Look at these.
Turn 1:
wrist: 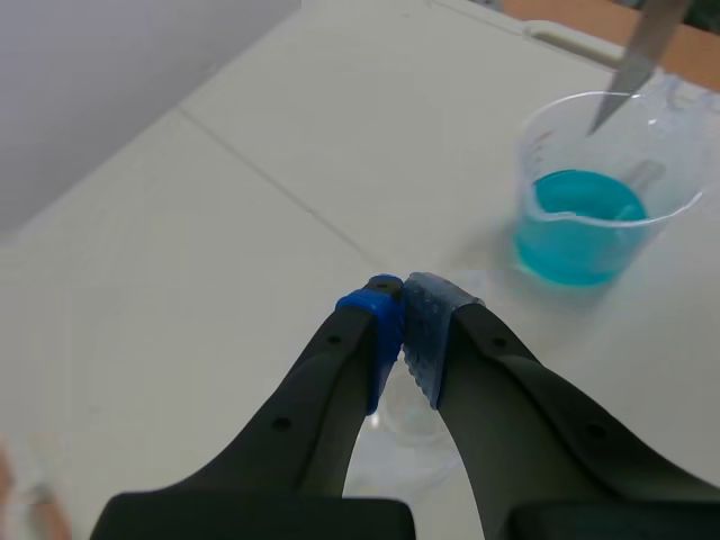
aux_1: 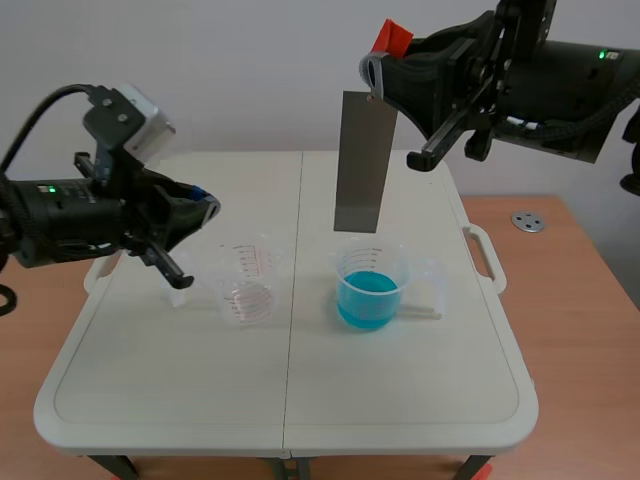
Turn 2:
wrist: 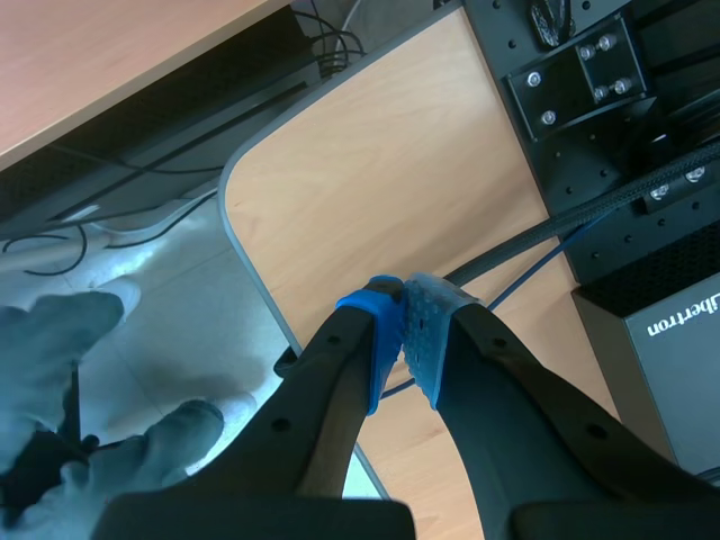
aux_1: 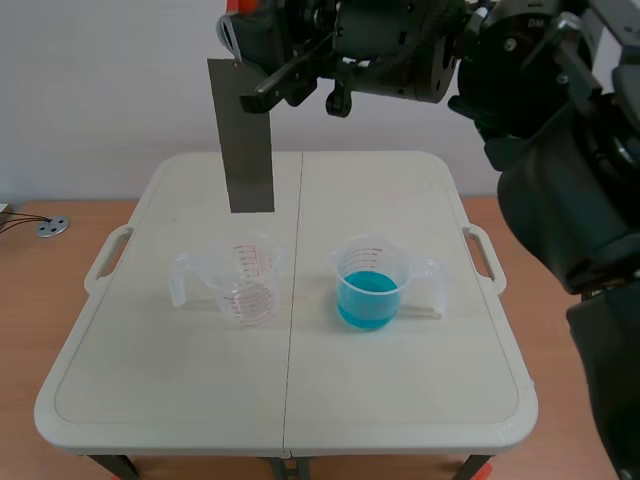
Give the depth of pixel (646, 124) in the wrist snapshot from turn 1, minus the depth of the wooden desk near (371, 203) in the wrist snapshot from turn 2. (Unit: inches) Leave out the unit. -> -4.1
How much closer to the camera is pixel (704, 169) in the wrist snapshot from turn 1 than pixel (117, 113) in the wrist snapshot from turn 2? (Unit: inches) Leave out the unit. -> 8.5
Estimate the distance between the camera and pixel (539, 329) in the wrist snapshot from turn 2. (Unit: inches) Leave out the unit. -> 15.4
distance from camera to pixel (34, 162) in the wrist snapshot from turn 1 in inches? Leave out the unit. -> 20.3
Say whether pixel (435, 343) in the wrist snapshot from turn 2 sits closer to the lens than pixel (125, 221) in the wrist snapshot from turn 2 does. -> Yes
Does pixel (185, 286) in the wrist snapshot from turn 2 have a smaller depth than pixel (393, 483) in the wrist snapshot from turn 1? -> No
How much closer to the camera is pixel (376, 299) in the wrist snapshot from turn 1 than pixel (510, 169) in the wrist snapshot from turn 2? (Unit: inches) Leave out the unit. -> 10.0
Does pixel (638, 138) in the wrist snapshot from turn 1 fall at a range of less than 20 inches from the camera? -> Yes
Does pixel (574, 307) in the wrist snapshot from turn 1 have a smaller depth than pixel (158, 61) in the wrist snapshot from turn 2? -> Yes
